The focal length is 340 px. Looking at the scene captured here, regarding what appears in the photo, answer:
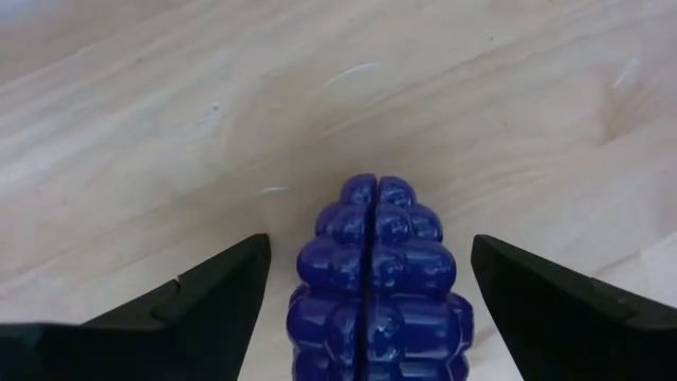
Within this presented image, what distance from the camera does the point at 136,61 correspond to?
3.51 inches

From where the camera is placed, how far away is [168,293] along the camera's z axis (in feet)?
0.221

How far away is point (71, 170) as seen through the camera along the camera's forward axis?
0.093 m

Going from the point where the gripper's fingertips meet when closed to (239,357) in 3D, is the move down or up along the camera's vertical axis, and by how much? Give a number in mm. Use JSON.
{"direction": "down", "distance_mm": 22}

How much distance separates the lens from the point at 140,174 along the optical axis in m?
0.096

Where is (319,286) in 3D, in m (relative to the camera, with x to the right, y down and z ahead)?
(-0.005, 0.022, 0.082)

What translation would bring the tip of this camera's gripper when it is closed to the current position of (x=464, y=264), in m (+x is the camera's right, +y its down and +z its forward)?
(0.032, 0.005, 0.007)

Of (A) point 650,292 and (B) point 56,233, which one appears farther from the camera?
(A) point 650,292

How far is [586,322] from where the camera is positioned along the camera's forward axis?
63 millimetres

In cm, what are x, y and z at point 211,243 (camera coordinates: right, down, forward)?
(-3.9, 1.5, 10.4)

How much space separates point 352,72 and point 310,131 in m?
0.021

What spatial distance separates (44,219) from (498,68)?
0.139 m

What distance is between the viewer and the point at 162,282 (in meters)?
0.104

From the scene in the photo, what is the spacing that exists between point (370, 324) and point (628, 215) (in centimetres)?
11.0

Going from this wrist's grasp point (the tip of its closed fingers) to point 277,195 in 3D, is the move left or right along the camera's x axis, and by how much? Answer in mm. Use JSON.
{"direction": "left", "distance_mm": 29}

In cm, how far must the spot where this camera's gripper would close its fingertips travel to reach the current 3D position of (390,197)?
2.5

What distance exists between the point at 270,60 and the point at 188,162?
0.037 metres

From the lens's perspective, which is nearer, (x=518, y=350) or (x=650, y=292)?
(x=518, y=350)

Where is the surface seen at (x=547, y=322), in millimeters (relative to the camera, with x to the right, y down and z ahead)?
(45, 28, 73)

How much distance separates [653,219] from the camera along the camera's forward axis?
0.404ft

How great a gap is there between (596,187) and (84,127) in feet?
0.524

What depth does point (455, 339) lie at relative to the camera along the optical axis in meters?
0.075

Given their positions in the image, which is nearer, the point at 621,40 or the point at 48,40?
the point at 48,40

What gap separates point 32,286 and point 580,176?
175 millimetres

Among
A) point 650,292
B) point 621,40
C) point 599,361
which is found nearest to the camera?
point 599,361

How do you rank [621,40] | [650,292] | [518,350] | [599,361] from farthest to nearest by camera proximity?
[650,292], [621,40], [518,350], [599,361]

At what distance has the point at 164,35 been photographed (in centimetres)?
8.8
